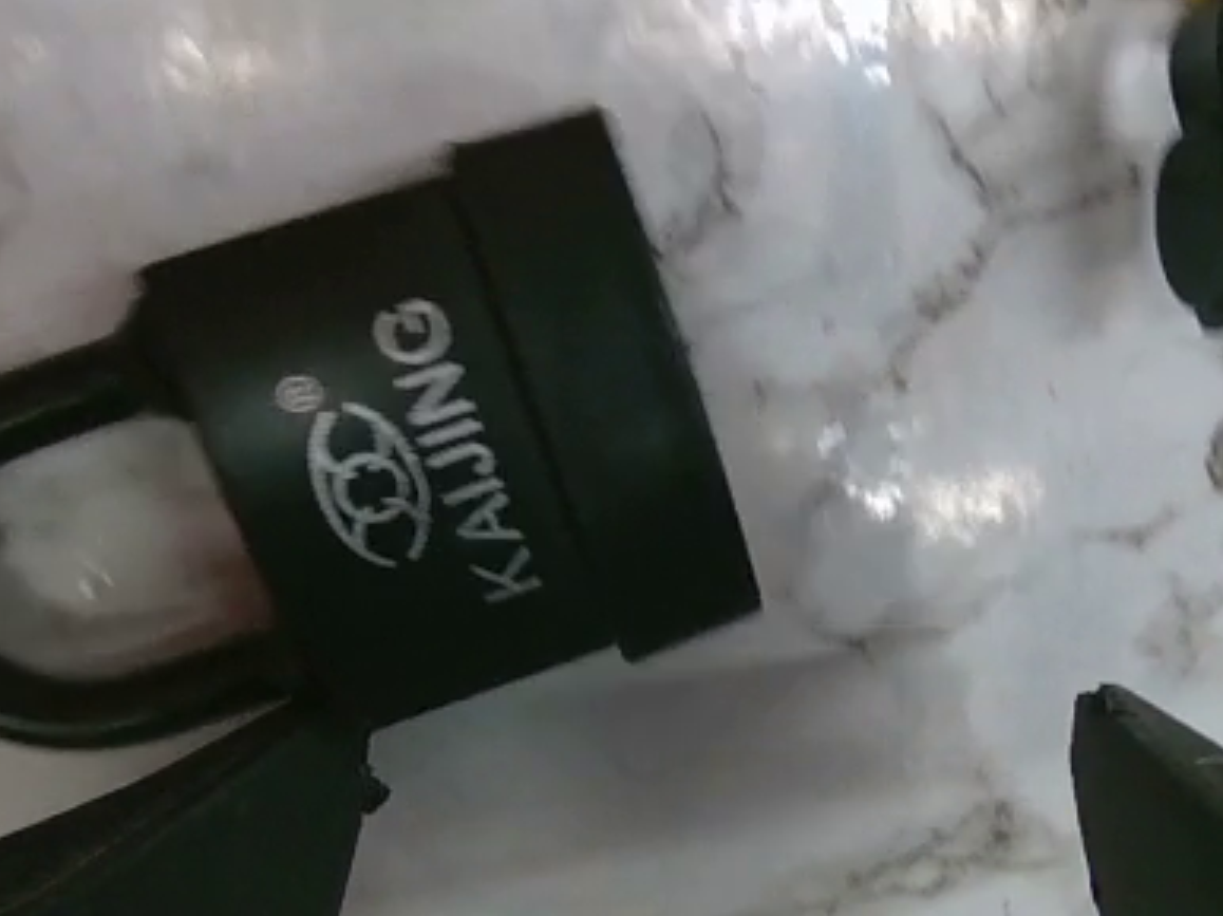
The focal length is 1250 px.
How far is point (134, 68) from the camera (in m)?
0.13
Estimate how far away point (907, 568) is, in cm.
16.9
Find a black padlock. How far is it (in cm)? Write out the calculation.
Location: (432, 388)
Edge pixels: (196, 255), (348, 718)
Size in the image = sqrt((348 - 196)**2 + (718 - 255)**2) = 487 px
Physical size ~ 4.8 cm
Distance = focal length * physical size / size in the image = 1250 * 4.8 / 487 = 12.3 cm
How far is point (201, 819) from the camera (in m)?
0.11
